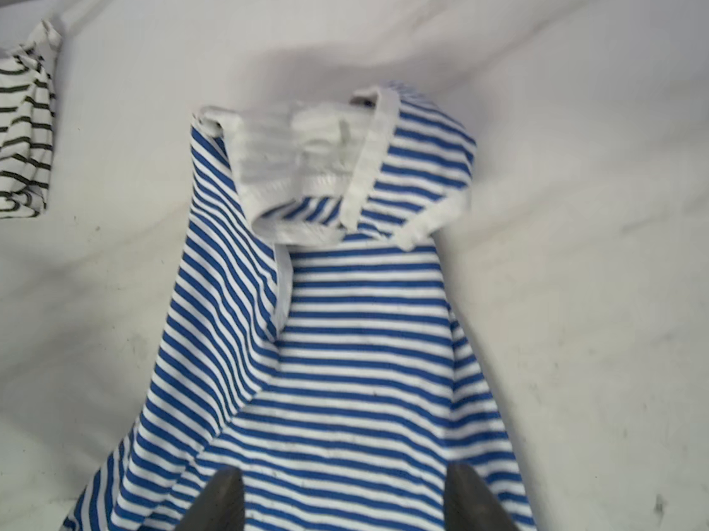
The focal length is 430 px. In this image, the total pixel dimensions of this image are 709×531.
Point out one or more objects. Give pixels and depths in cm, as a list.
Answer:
- cloth (350, 377): 27.4 cm

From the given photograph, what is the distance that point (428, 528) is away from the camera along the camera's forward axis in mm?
249

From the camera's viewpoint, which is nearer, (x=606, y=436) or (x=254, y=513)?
(x=606, y=436)

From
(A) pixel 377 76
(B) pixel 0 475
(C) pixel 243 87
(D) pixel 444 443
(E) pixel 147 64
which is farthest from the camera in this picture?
(B) pixel 0 475

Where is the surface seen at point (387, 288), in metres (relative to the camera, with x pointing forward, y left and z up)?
(0.266, -0.020, -0.013)

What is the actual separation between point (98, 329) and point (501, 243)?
0.336 meters

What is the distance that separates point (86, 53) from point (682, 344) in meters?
0.517

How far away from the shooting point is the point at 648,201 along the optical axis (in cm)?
21.9

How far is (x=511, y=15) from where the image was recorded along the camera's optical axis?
25.0 cm

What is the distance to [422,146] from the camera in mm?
229

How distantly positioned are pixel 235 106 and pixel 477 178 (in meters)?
0.193

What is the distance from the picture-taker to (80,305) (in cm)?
37.7

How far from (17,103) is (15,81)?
0.020 m

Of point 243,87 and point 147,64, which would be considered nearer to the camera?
point 243,87

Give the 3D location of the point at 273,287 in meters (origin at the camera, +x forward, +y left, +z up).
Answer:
(0.265, 0.051, -0.012)

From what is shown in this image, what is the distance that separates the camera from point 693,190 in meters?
0.212

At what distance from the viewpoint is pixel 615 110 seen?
0.743 feet

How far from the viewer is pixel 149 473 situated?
282mm
